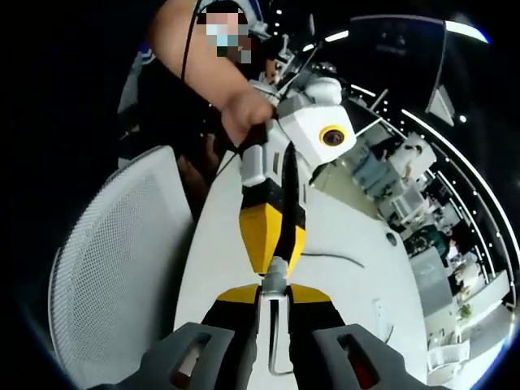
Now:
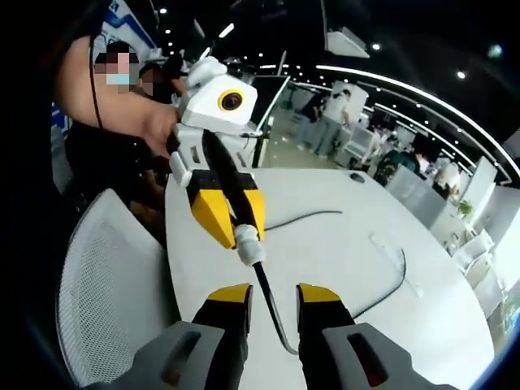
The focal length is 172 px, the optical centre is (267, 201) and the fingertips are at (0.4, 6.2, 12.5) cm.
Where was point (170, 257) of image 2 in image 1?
[196, 233]
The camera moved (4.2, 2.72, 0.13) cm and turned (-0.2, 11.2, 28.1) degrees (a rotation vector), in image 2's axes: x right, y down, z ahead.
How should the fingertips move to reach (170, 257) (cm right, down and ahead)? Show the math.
Match in image 1: (196, 233)
Lens distortion: too large to triangulate
Estimated depth ≈ 29.2 cm
Right of the camera ≈ -19.6 cm
Down from the camera ≈ 11.4 cm
Offset = (right, down, depth) − fingertips = (-19.6, 11.4, 29.2) − (0.4, 6.2, 12.5) = (-20.0, 5.2, 16.7) cm
If I closed now, would that point be between the fingertips? no
